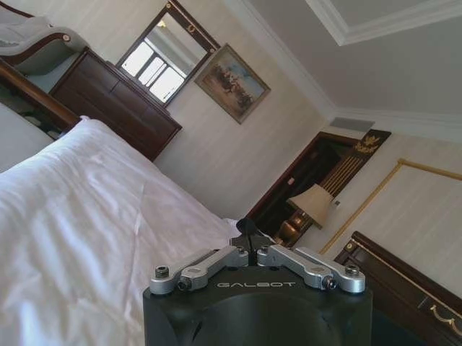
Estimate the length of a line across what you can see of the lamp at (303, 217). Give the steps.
True size: about 60.9 cm
Edge pixels: (295, 241), (315, 184)
Apparent size = sqrt((315 - 295)^2 + (241 - 184)^2) = 60 px
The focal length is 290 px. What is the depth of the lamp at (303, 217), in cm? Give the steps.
Distance = focal length * true size / apparent size = 290 * 60.9 / 60 = 294.4 cm
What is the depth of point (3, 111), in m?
1.220
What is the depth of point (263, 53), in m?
3.563
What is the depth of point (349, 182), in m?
2.981
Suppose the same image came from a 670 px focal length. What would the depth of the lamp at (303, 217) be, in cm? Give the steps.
Distance = focal length * true size / apparent size = 670 * 60.9 / 60 = 680.0 cm
